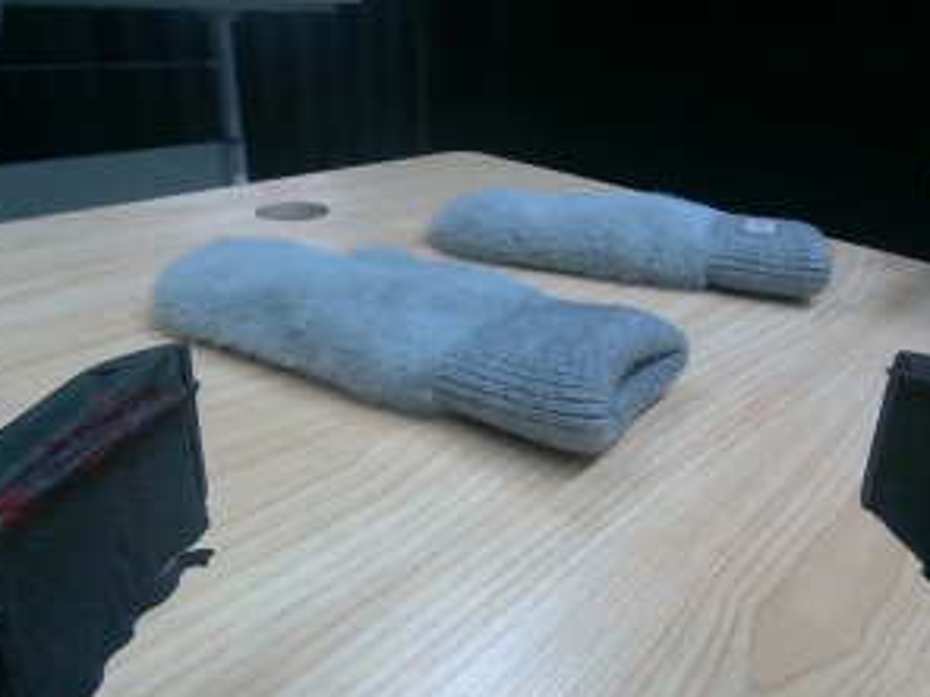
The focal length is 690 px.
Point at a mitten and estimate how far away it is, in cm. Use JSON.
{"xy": [433, 339], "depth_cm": 24.6}
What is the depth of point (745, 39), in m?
0.630
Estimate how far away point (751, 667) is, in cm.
15.6
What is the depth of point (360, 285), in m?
0.274
